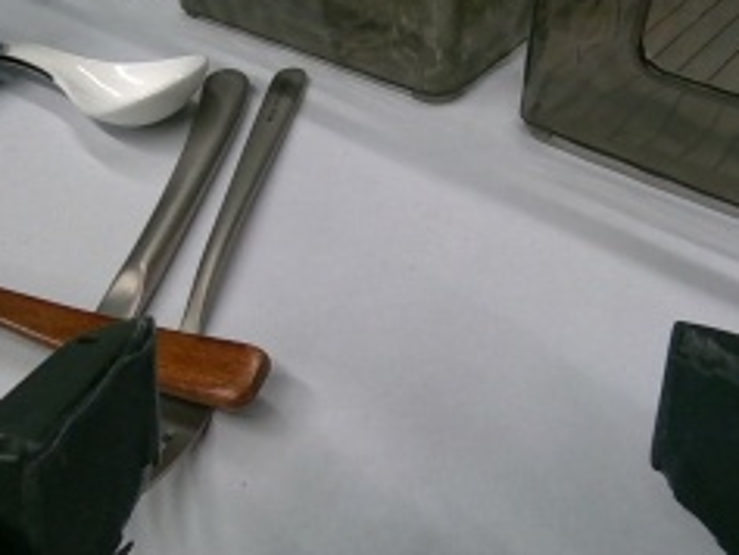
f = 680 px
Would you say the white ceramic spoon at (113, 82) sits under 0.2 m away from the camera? no
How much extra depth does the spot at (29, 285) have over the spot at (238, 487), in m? Relative to the spot at (238, 487), the spot at (29, 285) is further back by 0.048 m.
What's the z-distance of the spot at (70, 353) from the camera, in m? The distance from the camera to the spot at (70, 353) is 0.080 m.
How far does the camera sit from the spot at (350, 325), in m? Along the camera's viewing axis, the spot at (350, 325) is 0.168 m out.
